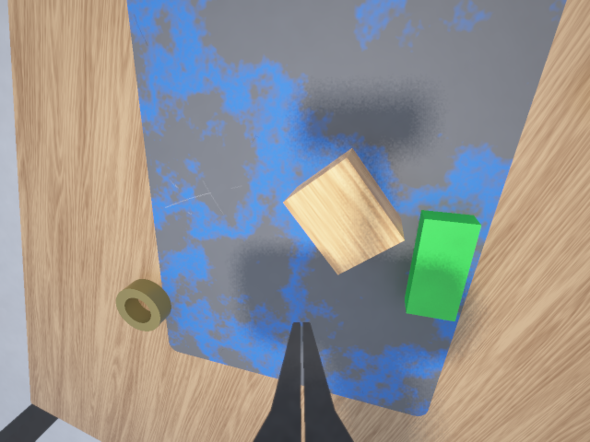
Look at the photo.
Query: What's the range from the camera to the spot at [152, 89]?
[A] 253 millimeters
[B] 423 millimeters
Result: [A] 253 millimeters
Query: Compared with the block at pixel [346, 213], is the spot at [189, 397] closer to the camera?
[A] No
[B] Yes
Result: [A] No
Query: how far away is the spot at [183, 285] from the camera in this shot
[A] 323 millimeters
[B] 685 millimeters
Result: [A] 323 millimeters
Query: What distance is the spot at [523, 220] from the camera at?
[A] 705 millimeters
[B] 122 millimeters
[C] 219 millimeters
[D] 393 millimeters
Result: [C] 219 millimeters
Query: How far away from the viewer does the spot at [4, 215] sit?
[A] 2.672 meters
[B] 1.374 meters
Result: [B] 1.374 meters
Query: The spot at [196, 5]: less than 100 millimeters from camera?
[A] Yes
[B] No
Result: [B] No
